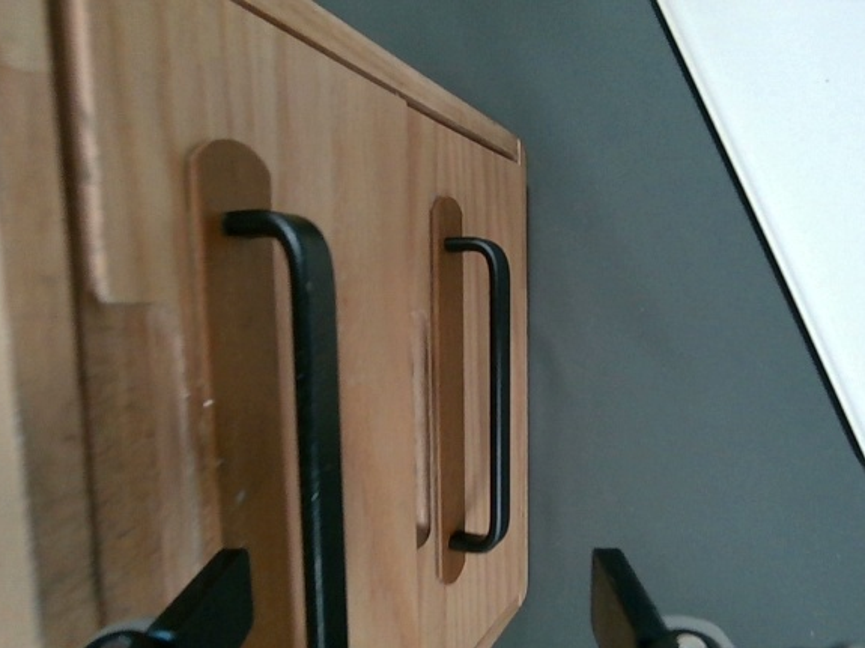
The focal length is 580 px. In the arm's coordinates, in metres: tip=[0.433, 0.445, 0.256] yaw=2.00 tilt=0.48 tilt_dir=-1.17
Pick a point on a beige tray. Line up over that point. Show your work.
Beige tray: pixel (822, 181)
Going straight down, the gripper lands at: (622, 395)
Error right in the image ≈ 0.111 m
Error up in the image ≈ 0.132 m
Image right, in the arm's axes = (cos(yaw), sin(yaw)) = (cos(2.00), sin(2.00)) = (-0.416, 0.909)
Image up, in the arm's axes = (-sin(yaw), cos(yaw)) = (-0.909, -0.416)
Move = error right × image right + error up × image up = 0.111 × (-0.416, 0.909) + 0.132 × (-0.909, -0.416) = (-0.166, 0.046) m
Goal = tip + move = (0.433, 0.445) + (-0.166, 0.046) = (0.267, 0.491) m
Length of the move = √((-0.166)² + 0.046²) = 0.172 m
Lined up before the move (within 0.02 m)? 0.172 ≥ 0.02, so no
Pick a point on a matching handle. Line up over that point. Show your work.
Matching handle: pixel (497, 393)
Going straight down, the gripper lands at: (622, 395)
Error right in the image ≈ -0.042 m
Error up in the image ≈ 0.019 m
Image right, in the arm's axes = (cos(yaw), sin(yaw)) = (cos(2.00), sin(2.00)) = (-0.416, 0.909)
Image up, in the arm's axes = (-sin(yaw), cos(yaw)) = (-0.909, -0.416)
Move = error right × image right + error up × image up = -0.042 × (-0.416, 0.909) + 0.019 × (-0.909, -0.416) = (0.000, -0.046) m
Goal = tip + move = (0.433, 0.445) + (0.000, -0.046) = (0.433, 0.399) m
Length of the move = √(0.000² + (-0.046)²) = 0.046 m
Lined up before the move (within 0.02 m)? 0.046 ≥ 0.02, so no
